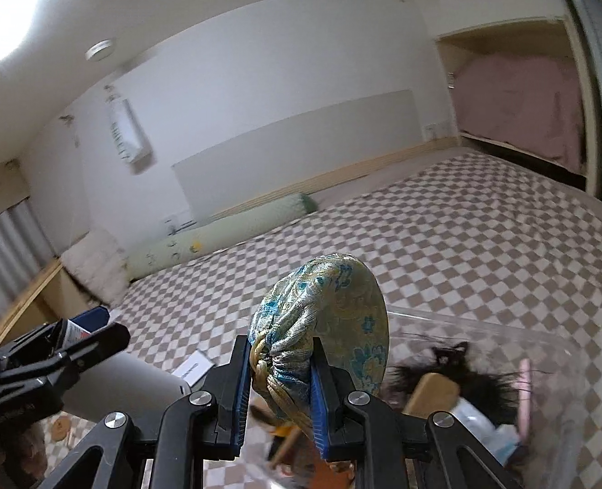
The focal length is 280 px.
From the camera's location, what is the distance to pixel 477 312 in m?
0.494

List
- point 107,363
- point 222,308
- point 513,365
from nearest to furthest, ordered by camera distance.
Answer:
point 107,363
point 513,365
point 222,308

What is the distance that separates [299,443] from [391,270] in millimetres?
549

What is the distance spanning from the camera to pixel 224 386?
0.264 ft

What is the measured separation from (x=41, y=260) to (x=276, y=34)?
1.578 meters

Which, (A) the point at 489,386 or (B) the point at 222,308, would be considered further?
(B) the point at 222,308

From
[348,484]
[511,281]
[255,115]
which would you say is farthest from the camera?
[255,115]

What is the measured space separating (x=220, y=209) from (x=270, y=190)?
0.242 metres

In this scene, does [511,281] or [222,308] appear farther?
[222,308]

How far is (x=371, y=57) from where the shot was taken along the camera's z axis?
1.044 meters

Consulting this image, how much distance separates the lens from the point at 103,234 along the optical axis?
1154 mm

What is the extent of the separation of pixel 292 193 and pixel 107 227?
3.098 ft

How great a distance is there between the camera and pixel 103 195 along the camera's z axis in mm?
1115

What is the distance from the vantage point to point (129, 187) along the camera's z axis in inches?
44.45

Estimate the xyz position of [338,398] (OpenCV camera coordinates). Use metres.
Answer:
(0.012, 0.047, 0.077)

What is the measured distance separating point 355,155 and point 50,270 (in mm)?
1421

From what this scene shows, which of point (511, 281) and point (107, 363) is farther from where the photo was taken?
point (511, 281)

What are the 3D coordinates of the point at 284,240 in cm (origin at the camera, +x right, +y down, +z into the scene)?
(-6.2, -1.5, 105.9)

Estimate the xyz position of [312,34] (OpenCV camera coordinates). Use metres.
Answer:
(0.070, -0.910, 0.970)

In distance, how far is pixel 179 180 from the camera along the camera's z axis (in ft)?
3.817

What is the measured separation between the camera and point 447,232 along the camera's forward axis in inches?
29.79

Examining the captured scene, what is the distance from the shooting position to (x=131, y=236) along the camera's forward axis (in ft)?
4.047

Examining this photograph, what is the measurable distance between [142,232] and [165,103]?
0.630 m
